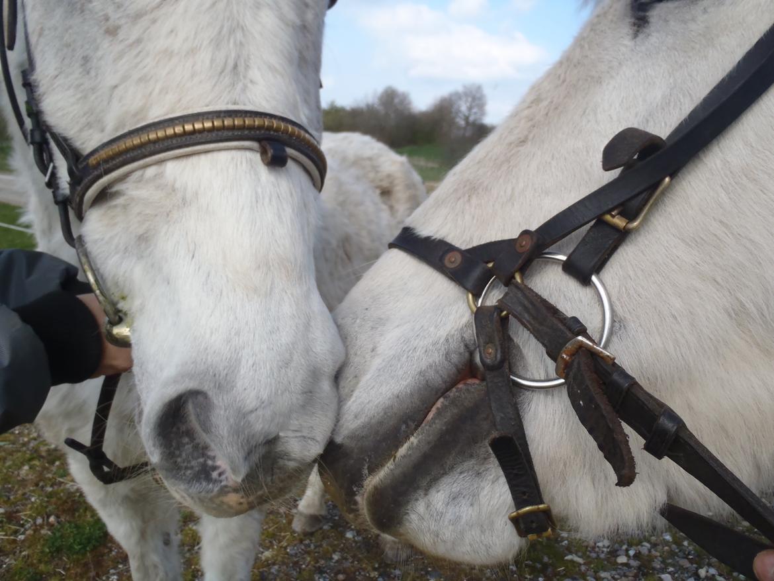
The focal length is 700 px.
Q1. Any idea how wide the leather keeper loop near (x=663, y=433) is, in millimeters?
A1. 12 millimeters.

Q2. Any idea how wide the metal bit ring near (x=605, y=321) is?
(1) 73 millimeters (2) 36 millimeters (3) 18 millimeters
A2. 1

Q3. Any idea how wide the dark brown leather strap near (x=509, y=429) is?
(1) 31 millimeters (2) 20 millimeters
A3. 2

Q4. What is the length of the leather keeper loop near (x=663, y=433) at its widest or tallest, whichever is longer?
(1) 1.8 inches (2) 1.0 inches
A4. 2

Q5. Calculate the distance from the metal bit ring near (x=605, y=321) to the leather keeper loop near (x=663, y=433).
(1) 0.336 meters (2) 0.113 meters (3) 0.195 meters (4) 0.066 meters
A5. 4

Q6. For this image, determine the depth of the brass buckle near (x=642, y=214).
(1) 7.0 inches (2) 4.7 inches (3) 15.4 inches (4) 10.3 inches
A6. 3

